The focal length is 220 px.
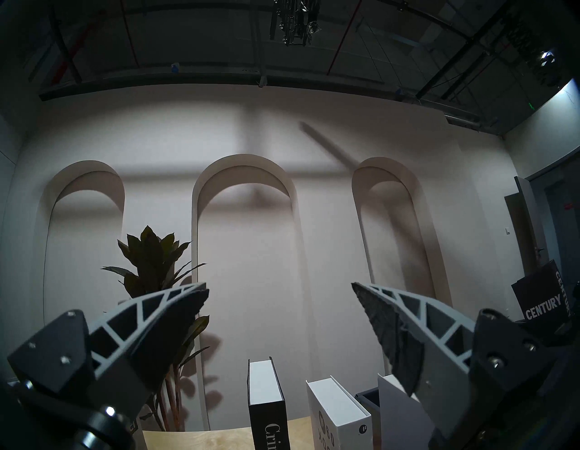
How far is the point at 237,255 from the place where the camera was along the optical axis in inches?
67.43

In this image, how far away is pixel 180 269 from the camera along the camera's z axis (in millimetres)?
1350

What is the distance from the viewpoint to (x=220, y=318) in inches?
61.23

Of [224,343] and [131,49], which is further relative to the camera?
[131,49]

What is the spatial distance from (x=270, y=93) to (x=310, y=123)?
19.28 inches

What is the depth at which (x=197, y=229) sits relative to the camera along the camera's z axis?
1710mm

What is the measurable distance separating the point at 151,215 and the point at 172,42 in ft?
10.46

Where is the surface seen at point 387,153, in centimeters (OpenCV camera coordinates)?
(101.3, -67.8, 206.7)

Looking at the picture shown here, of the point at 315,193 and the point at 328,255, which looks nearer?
the point at 328,255

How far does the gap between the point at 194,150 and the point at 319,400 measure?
1.81 metres

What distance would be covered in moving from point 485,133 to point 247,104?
12.469 ft

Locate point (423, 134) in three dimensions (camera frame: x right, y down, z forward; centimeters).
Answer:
(155.2, -98.7, 226.7)

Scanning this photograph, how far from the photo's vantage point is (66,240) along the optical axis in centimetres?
146.3

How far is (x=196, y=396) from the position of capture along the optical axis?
1211 mm

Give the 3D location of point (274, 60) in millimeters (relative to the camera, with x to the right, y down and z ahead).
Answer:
(-171, -2783, 3484)

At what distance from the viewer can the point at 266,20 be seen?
279.8 cm

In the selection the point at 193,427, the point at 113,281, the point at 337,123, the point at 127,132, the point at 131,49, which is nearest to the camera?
the point at 193,427

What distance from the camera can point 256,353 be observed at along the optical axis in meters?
1.53

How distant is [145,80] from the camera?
6.035 ft

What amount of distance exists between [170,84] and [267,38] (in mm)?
2177

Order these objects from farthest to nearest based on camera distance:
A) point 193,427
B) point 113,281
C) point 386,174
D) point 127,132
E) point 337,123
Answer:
1. point 386,174
2. point 337,123
3. point 127,132
4. point 113,281
5. point 193,427

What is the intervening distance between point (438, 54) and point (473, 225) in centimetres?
378.0

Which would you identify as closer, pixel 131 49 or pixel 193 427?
pixel 193 427
